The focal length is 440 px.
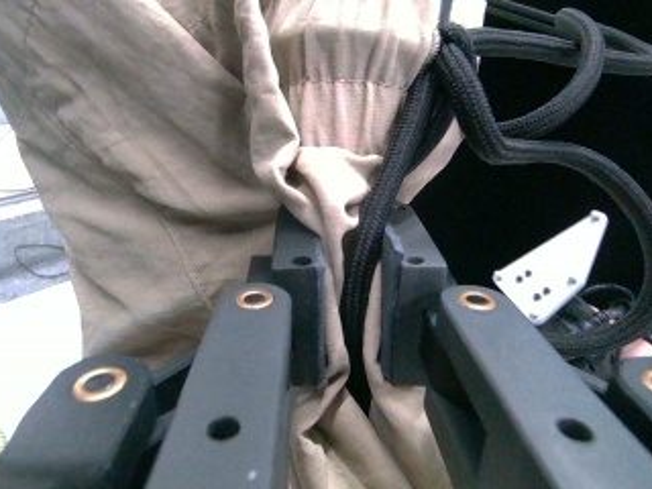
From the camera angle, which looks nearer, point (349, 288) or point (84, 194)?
point (349, 288)

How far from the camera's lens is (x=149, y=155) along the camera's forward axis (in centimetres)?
11.1

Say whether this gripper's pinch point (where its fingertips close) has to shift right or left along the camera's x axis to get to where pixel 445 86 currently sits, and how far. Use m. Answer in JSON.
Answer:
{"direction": "right", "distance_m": 0.025}

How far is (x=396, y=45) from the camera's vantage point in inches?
3.76

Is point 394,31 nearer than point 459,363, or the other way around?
point 459,363

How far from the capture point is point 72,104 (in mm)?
107

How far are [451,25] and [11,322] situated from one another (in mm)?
499

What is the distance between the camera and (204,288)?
0.119 metres

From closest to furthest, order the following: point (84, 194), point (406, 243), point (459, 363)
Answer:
1. point (459, 363)
2. point (406, 243)
3. point (84, 194)

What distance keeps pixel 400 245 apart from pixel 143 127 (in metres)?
0.071

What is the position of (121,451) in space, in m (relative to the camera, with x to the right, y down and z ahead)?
(-0.024, 0.025, 0.051)

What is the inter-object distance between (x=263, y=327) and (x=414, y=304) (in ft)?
0.104

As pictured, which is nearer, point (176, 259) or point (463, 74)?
point (463, 74)

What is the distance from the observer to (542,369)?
6.2 cm

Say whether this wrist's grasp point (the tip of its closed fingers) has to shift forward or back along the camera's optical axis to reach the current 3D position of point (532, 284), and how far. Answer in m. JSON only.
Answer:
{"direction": "forward", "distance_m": 0.189}

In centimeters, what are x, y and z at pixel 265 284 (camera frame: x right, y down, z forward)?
(-1.1, 0.7, 8.2)

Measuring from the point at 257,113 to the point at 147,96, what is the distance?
0.031 m

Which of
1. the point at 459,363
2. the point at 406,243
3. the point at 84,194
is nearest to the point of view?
the point at 459,363

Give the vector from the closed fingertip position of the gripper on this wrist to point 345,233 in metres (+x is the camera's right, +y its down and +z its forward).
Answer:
(0.003, 0.002, -0.009)

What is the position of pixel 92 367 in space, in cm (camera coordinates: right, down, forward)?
(-3.4, 1.8, 6.2)

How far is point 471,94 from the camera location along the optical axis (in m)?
0.098

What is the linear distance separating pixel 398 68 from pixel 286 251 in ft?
0.157

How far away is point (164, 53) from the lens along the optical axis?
10.0 cm

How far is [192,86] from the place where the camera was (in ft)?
0.341

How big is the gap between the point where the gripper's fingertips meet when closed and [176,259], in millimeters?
45

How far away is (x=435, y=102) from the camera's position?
4.04 inches
